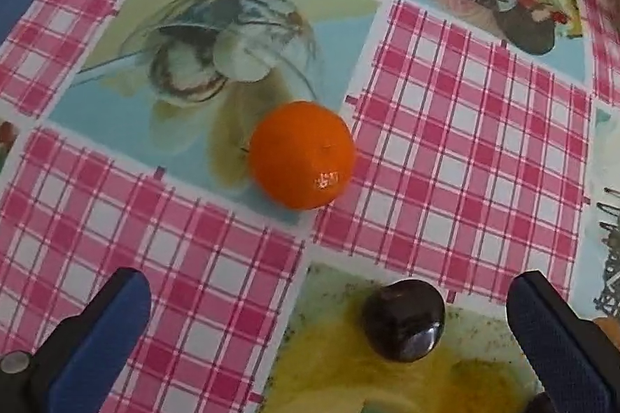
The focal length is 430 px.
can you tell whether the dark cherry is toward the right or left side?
right
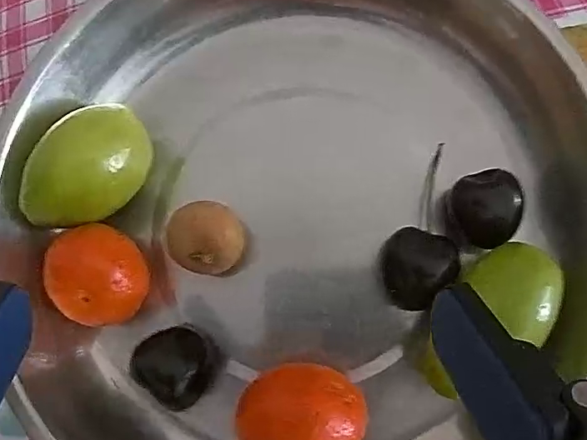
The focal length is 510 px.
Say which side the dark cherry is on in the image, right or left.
left
